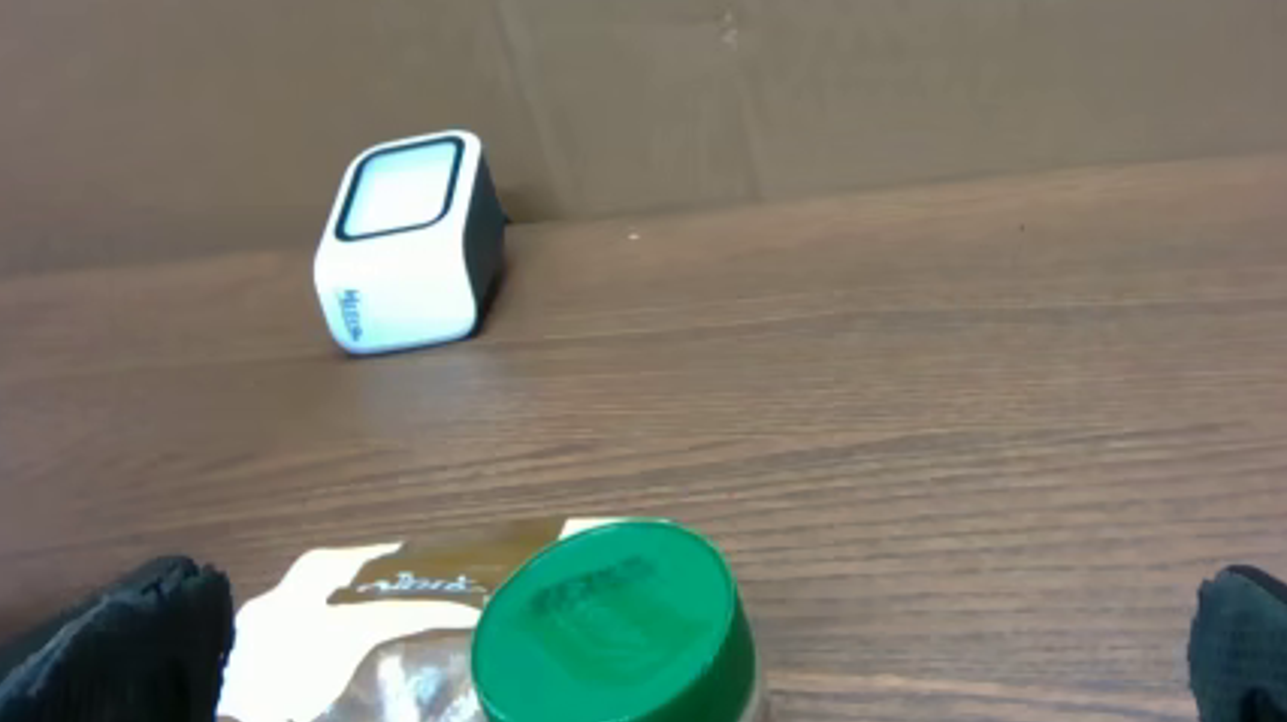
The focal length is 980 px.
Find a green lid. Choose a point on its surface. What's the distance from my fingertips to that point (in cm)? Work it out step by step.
Where the fingertips would meet: pixel (726, 612), depth ≈ 9.5 cm
Green lid: pixel (611, 660), depth ≈ 22.0 cm
Ahead = object depth - fingertip depth = 22.0 - 9.5 = 12.5 cm
Right of the fingertips ≈ -2.6 cm
Down from the fingertips ≈ 5.7 cm
Total distance = √(ahead² + right² + down²) = √(12.5² + (-2.6)² + 5.7²) = 14.0 cm
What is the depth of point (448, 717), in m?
0.292
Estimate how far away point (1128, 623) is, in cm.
30.4
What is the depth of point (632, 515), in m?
0.400
